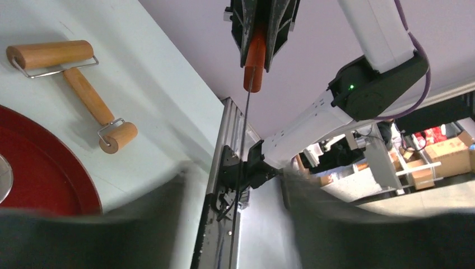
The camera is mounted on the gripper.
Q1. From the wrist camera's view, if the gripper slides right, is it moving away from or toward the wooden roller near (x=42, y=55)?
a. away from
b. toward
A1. a. away from

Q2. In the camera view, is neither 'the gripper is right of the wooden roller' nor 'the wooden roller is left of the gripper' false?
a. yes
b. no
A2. a. yes

